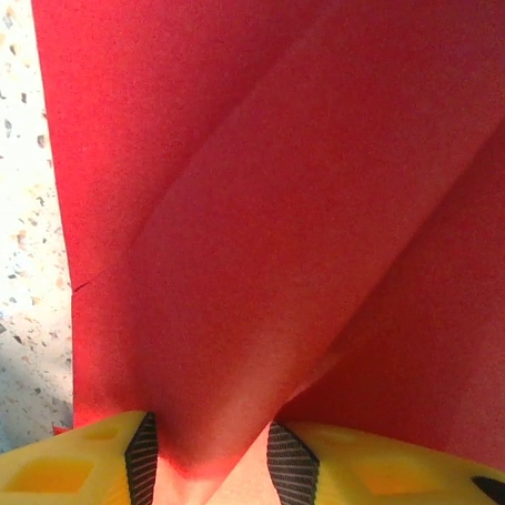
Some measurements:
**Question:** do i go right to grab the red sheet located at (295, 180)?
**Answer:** yes

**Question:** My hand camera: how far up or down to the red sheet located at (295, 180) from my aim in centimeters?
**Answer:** 5.6 up

